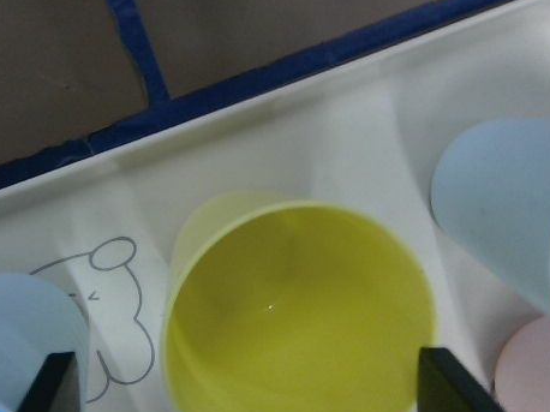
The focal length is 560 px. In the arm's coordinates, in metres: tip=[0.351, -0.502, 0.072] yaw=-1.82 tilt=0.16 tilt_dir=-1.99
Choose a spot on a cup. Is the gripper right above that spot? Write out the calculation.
Cup: at (298, 321)
Going straight down, the gripper lands at: (209, 285)
Gap right in the image ≈ 0.031 m
Gap up in the image ≈ -0.012 m
Image right, in the arm's axes = (cos(yaw), sin(yaw)) = (cos(-1.82), sin(-1.82)) = (-0.247, -0.969)
Image up, in the arm's axes = (-sin(yaw), cos(yaw)) = (0.969, -0.247)
Move = gap right × image right + gap up × image up = 0.031 × (-0.247, -0.969) + (-0.012) × (0.969, -0.247) = (-0.019, -0.027) m
New position = tip + move = (0.351, -0.502) + (-0.019, -0.027) = (0.332, -0.529) m
Distance to move = √((-0.019)² + (-0.027)²) = 0.033 m
Lined up (within 0.02 m)? 0.033 ≥ 0.02, so no
